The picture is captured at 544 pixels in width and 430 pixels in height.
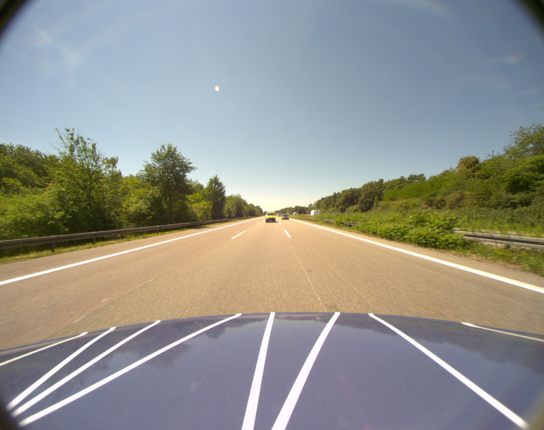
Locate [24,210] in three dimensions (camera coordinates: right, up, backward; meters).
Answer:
(-14.26, 0.36, -10.95)

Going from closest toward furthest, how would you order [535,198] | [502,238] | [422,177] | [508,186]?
[502,238], [535,198], [508,186], [422,177]

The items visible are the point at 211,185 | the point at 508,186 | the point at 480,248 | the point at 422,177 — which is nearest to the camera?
the point at 480,248

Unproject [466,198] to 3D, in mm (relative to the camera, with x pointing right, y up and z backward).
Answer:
(31827, 3126, -31401)

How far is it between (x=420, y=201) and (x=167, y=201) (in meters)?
48.4

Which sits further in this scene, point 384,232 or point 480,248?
point 384,232

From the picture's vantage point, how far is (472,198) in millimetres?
30121

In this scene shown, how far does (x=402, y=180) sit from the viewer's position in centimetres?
6936

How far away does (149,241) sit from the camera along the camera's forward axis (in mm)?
12948

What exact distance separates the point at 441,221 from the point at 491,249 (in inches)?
81.9

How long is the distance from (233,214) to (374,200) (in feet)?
152

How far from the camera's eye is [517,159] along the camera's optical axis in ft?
82.6

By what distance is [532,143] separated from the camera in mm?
26270

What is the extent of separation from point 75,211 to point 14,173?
58.8ft

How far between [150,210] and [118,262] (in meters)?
18.0

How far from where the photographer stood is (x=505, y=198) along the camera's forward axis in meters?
25.2

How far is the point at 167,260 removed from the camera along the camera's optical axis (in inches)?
290

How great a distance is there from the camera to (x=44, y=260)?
7.81 m

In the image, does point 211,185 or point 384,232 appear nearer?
point 384,232

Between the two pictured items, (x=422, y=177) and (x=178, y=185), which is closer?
(x=178, y=185)

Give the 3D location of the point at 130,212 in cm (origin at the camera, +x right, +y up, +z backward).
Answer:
(-1452, 44, -1941)

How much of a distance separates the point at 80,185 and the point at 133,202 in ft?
22.9

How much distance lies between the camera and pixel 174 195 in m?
27.7
